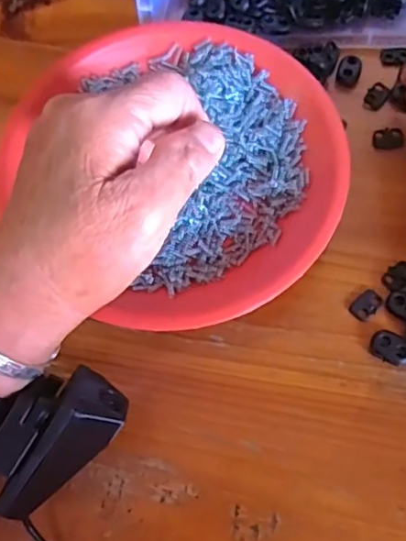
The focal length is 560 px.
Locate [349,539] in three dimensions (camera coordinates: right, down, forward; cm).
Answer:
(7.1, 13.1, 26.6)

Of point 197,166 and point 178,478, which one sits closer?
point 197,166

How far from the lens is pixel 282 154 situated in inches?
13.11

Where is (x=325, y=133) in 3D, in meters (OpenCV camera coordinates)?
(0.071, -0.079, 0.325)

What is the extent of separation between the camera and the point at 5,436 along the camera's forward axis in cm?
22.5

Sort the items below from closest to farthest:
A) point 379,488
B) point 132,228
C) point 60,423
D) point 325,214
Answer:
point 132,228 < point 60,423 < point 379,488 < point 325,214

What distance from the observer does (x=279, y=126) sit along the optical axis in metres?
0.34

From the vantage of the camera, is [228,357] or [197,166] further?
[228,357]

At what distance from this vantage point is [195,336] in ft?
1.01

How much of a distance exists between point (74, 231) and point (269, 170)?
161 millimetres

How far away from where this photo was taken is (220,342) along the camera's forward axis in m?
0.31

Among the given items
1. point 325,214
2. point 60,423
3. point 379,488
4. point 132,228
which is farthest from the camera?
point 325,214

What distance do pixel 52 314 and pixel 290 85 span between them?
0.690 feet

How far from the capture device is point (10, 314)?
213mm

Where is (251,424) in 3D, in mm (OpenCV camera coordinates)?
(25, 81, 290)

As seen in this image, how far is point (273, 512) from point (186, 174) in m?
0.17

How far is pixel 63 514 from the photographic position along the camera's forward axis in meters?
0.28

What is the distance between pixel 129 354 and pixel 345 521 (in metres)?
0.14

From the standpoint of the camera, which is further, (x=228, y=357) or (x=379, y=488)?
(x=228, y=357)

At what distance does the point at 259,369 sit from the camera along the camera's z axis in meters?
0.30

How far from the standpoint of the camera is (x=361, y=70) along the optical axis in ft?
1.20

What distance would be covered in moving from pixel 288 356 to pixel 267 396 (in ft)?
0.08

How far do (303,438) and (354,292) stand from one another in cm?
8.6
